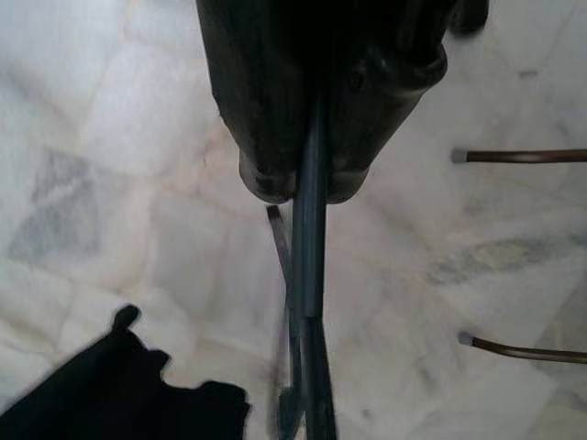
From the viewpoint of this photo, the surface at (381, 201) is 67.3 cm away.
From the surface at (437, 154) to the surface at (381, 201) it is 12.8 cm.
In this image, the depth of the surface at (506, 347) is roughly 70.5 cm.
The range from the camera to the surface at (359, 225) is 68.5 cm.
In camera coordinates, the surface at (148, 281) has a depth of 70.5 cm.
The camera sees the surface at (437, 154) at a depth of 65.1 cm.
